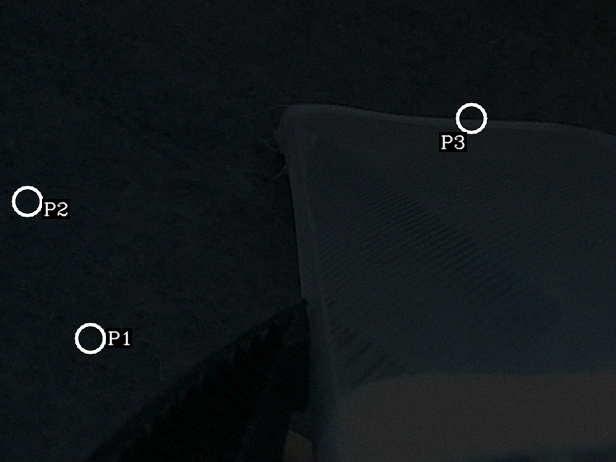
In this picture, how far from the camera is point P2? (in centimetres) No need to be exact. About 26 centimeters
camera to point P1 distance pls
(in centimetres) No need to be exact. About 25 centimeters
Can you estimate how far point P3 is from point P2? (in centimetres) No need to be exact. About 18 centimeters
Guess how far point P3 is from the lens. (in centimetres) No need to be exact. About 29 centimeters
